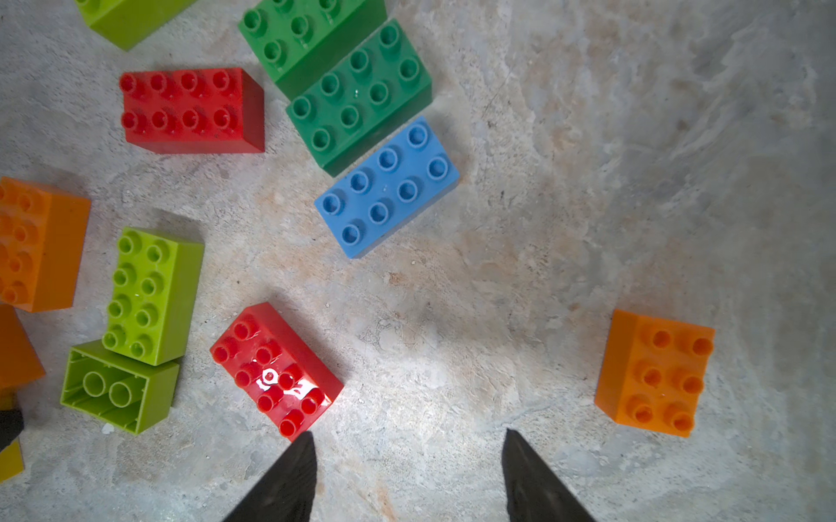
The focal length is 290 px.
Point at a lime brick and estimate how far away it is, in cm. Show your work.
Position in the image: (158, 269)
Endpoints: (140, 360), (163, 233)
Apparent span = sqrt((163 - 140)**2 + (360 - 233)**2) = 129 px
True span ~ 6.6 cm
Depth = focal length * true span / apparent span = 290 * 6.6 / 129 = 14.8 cm
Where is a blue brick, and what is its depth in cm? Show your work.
Position in the image: (407, 175)
Endpoints: (332, 231), (443, 147)
Apparent span = sqrt((443 - 332)**2 + (231 - 147)**2) = 139 px
True span ~ 6.5 cm
Depth = focal length * true span / apparent span = 290 * 6.5 / 139 = 13.6 cm
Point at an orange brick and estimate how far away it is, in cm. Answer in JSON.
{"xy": [657, 354], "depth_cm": 13.1}
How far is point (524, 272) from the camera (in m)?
0.153
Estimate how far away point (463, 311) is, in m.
0.158
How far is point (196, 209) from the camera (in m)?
0.172
